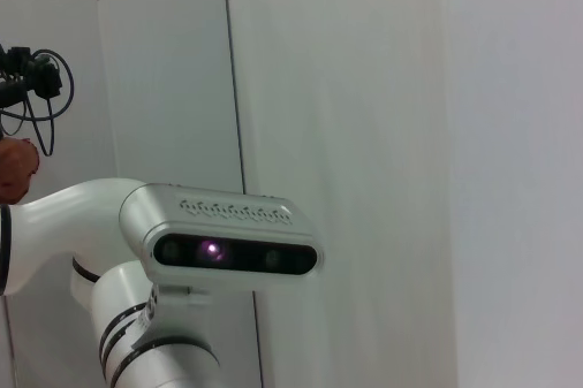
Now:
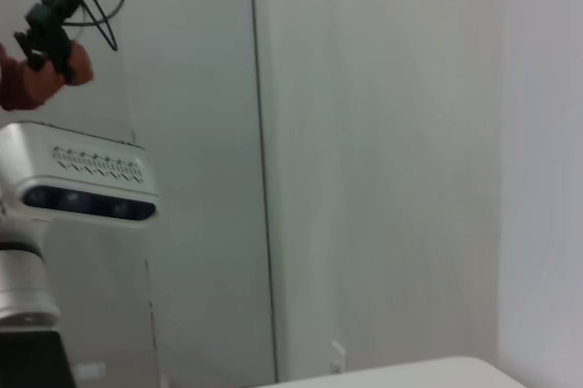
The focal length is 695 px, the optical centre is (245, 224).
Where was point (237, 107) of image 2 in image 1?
[221, 183]
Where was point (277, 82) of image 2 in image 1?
[257, 159]
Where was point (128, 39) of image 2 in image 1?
[115, 124]
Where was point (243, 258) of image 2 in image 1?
[231, 327]
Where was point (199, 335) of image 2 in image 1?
out of view
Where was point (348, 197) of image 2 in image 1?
[326, 269]
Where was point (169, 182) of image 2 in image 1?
hidden
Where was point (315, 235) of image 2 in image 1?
[298, 305]
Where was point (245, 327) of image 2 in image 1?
out of view
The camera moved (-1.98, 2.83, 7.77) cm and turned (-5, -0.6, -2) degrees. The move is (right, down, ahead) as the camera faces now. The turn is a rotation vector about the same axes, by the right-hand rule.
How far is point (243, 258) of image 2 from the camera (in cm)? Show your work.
Same point in image 1: (231, 327)
Lens distortion: small
Without the rotation = (231, 327) rotated by (5, 0.6, 2) degrees = (236, 265)
Disparity in x = 236 - 243 = -7 px, too small to triangulate
Estimated depth ~ 203.1 cm
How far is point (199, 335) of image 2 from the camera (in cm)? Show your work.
Same point in image 1: out of view, so can't triangulate
Estimated depth ~ 206.7 cm
